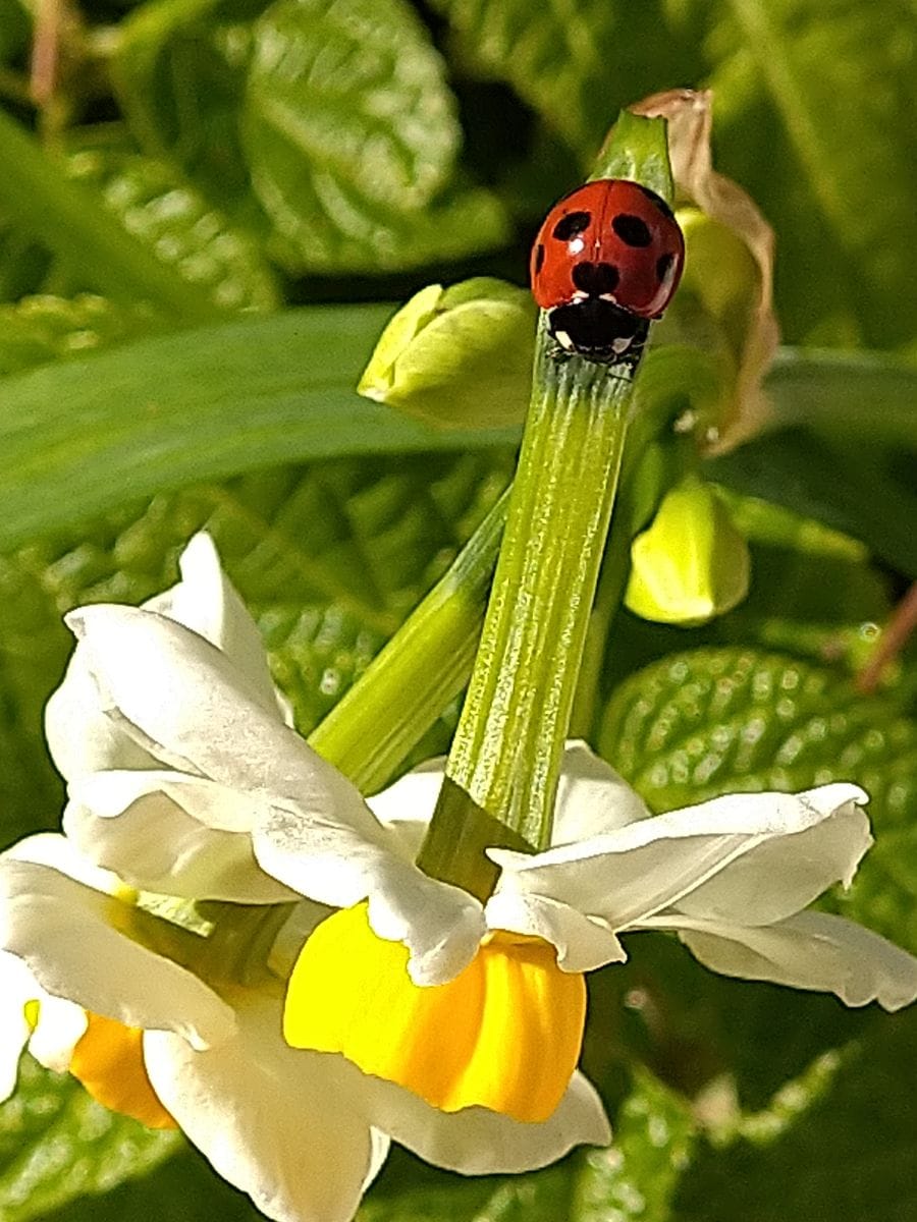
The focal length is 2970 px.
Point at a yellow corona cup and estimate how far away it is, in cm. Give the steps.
Pixel: (445, 1021)
Endpoints: (291, 983), (577, 1049)
Size in pixels = sqrt((577 - 291)^2 + (1049 - 983)^2) = 294 px
Physical size ≈ 1.2 cm
Depth = focal length * physical size / size in pixels = 2970 * 1.2 / 294 = 12.1 cm
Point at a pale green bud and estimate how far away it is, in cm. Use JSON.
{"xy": [457, 355], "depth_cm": 13.3}
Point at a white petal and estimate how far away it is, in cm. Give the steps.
Pixel: (667, 854)
Endpoints: (502, 887), (866, 799)
Size in pixels = sqrt((866 - 502)^2 + (887 - 799)^2) = 374 px
Physical size ≈ 1.4 cm
Depth = focal length * physical size / size in pixels = 2970 * 1.4 / 374 = 11.1 cm
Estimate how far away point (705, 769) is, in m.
0.171
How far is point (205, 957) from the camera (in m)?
0.126
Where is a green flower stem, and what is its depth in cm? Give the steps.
Pixel: (540, 589)
Endpoints: (473, 888), (644, 124)
Size in pixels = sqrt((644 - 473)^2 + (888 - 124)^2) = 783 px
Physical size ≈ 3.2 cm
Depth = focal length * physical size / size in pixels = 2970 * 3.2 / 783 = 12.1 cm
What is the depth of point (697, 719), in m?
0.172
